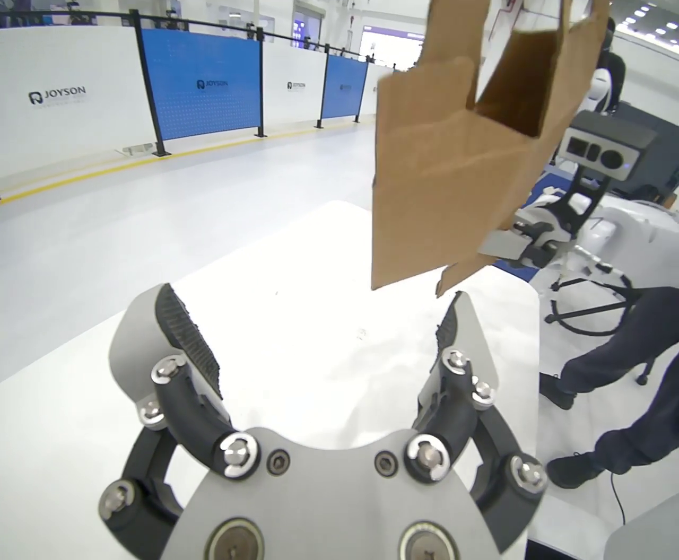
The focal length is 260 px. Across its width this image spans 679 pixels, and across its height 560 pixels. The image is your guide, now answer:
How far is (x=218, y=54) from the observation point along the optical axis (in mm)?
2399

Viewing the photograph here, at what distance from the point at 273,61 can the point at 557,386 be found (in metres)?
4.005

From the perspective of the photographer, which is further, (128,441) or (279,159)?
(279,159)

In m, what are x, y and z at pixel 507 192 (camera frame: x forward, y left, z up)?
(0.151, -0.109, 0.057)

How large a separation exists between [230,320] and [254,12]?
5.158m

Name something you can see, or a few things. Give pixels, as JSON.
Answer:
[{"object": "carton", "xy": [425, 186]}]

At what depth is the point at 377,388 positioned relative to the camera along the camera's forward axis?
14.02 inches

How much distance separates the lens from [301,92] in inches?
136.04

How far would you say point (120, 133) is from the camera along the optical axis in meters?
2.071

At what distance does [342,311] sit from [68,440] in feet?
1.277

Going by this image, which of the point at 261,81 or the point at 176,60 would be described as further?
the point at 261,81

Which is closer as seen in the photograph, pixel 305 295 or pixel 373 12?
pixel 305 295

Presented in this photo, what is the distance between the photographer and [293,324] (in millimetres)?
414

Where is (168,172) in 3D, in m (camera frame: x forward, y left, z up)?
(2.192, 1.421, 1.003)

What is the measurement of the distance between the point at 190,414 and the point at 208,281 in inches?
16.76

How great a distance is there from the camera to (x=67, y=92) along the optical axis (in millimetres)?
1641

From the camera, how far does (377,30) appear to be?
486.7 centimetres

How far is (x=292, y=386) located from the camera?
340mm
